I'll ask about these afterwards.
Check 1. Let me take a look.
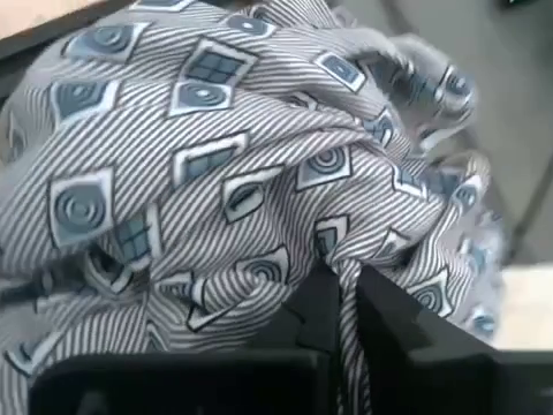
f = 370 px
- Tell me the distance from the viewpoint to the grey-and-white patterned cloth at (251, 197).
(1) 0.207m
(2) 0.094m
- 2
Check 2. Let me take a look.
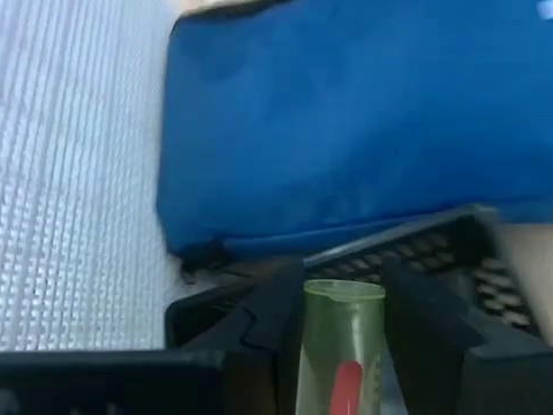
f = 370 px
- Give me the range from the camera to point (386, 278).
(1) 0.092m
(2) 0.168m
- 1
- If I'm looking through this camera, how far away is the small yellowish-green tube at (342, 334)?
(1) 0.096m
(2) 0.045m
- 1
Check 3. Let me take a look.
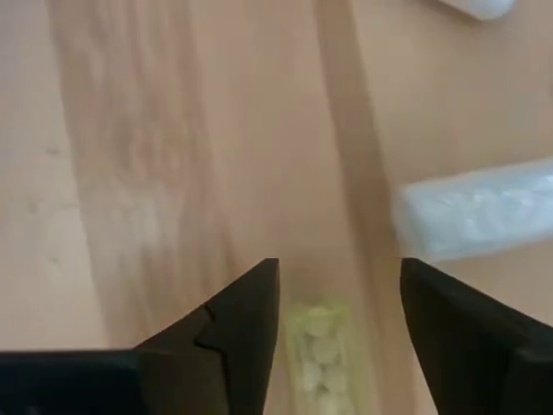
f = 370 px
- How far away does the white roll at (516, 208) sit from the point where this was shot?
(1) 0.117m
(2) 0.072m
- 1
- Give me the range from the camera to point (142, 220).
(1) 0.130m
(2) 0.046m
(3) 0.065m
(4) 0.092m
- 1
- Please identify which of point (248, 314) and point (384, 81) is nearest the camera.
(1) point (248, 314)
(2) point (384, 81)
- 1
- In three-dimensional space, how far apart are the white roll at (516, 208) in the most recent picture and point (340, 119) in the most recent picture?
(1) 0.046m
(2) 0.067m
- 2
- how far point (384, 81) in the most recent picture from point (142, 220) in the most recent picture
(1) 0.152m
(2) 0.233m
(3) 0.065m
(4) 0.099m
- 4
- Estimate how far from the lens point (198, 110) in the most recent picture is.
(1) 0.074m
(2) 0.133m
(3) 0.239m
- 2
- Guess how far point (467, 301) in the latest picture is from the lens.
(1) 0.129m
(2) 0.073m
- 2
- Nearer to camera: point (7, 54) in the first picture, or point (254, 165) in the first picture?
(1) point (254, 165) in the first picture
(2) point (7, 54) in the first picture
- 1
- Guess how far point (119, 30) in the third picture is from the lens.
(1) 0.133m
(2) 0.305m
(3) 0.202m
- 1
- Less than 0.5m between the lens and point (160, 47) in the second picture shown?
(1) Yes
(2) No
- 1
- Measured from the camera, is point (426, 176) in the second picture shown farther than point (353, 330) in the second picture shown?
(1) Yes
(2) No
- 1
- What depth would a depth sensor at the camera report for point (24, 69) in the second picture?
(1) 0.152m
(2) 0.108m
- 1
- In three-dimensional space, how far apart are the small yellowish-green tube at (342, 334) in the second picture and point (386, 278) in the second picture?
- 0.019m
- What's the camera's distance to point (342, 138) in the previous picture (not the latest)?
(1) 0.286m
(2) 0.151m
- 2
